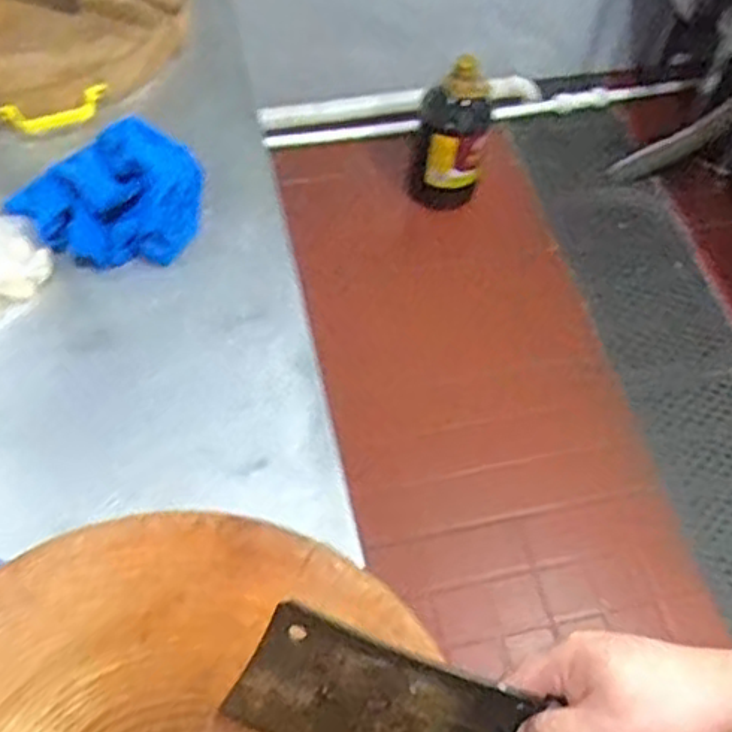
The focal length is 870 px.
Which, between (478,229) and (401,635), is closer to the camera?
(401,635)

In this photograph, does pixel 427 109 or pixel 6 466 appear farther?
pixel 427 109

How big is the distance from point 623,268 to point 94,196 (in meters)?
1.474

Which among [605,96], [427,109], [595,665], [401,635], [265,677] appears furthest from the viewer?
[605,96]

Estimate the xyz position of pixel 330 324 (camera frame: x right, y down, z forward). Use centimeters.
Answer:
(-7.7, -9.0, 192.6)

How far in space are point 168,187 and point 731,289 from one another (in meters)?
1.538

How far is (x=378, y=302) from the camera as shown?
1.953m

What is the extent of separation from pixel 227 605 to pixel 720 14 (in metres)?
1.773

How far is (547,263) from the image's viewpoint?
6.429ft

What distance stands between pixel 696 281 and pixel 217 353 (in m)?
1.534

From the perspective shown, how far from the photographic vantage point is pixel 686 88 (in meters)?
2.281

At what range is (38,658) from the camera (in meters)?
0.551

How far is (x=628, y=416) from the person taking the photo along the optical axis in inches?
72.86

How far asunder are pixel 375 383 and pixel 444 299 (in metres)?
0.239

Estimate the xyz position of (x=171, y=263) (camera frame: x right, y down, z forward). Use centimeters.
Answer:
(-18.5, -9.7, 83.3)

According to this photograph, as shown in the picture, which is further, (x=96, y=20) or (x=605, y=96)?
(x=605, y=96)

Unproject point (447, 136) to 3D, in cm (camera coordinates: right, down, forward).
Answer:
(16.4, -46.2, 176.9)

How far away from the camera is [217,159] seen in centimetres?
92.4

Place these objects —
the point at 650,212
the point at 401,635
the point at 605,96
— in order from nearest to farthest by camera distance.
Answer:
the point at 401,635 → the point at 650,212 → the point at 605,96

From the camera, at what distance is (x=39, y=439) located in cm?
74.6

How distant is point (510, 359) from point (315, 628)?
1.463 meters

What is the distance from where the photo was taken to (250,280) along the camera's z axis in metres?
0.823

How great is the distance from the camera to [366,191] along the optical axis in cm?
194.3
